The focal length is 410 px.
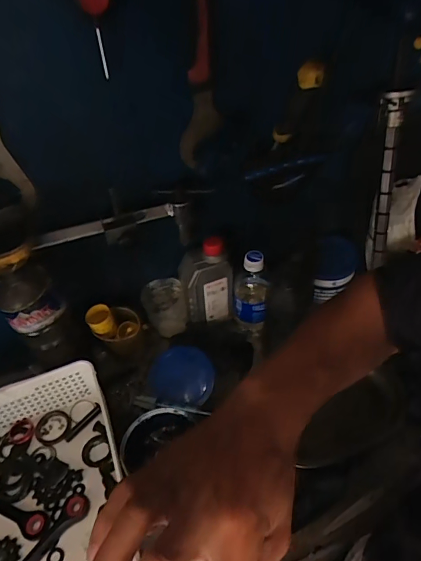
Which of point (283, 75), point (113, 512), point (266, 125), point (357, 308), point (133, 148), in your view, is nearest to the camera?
point (113, 512)

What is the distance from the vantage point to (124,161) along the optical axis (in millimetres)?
541

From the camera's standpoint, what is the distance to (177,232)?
611 millimetres

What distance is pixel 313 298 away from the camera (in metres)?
0.73

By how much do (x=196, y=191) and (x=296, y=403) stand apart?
1.140 feet

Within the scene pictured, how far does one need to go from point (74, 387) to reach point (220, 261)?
290 mm

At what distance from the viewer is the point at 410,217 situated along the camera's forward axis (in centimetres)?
73.8

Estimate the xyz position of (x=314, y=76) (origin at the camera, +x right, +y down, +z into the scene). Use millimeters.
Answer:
(112, -221, 447)

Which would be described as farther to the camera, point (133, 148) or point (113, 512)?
point (133, 148)

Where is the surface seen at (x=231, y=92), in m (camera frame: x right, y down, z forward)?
(0.029, -0.260, 0.571)

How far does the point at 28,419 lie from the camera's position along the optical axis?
2.024ft

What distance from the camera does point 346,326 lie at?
14.83 inches

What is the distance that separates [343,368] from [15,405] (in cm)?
47.2

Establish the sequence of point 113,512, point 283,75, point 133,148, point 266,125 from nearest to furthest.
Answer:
1. point 113,512
2. point 283,75
3. point 133,148
4. point 266,125

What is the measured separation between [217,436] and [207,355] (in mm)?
392

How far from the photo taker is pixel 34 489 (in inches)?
21.36

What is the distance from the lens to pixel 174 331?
28.31 inches

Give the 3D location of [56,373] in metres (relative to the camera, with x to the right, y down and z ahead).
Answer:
(-0.220, 0.132, 0.589)

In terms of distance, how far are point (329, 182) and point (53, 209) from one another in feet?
1.36

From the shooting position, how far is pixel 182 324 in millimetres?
708

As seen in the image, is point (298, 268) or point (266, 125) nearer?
point (298, 268)

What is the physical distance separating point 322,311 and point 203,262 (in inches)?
10.67

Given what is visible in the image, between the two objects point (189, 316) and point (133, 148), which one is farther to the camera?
point (189, 316)
